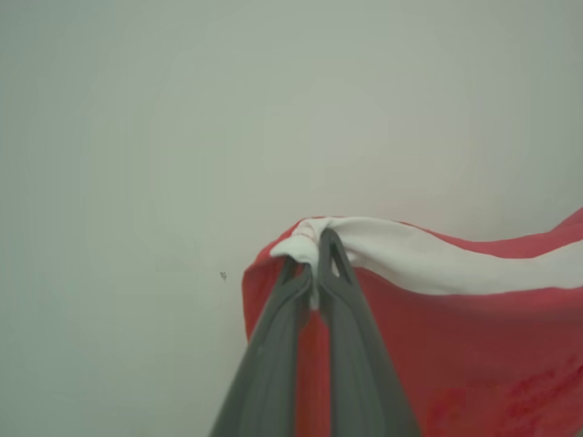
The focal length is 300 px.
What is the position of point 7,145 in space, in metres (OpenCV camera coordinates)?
(-0.162, -0.042, 0.173)

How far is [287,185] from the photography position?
230 mm

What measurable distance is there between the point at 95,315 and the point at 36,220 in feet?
0.226

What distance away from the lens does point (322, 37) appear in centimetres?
22.7

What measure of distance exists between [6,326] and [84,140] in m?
0.125

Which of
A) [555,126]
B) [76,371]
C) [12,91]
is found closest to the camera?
[12,91]

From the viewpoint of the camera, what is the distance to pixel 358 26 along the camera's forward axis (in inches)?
9.74

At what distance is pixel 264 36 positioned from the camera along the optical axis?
0.212 meters

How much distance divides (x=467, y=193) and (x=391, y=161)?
11.5 cm

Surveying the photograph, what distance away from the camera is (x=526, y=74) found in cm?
36.9

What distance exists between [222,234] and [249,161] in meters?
0.057

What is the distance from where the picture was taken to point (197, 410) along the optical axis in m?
0.229

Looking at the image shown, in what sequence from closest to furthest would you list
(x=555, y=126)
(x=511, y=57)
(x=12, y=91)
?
(x=12, y=91) < (x=511, y=57) < (x=555, y=126)

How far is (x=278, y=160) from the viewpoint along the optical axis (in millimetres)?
226

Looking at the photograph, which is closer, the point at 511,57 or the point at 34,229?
the point at 34,229

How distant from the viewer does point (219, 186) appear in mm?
214

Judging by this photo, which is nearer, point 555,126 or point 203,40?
point 203,40

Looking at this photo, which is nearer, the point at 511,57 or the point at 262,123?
the point at 262,123

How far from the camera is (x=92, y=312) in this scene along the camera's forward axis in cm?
19.7

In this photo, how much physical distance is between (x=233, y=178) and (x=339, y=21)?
16.0 centimetres

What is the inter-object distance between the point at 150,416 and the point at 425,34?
1.315 ft

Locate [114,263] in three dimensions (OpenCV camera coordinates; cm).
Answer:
(-11.5, 2.9, 19.8)

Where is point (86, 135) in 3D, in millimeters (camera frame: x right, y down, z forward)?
(-123, -50, 185)
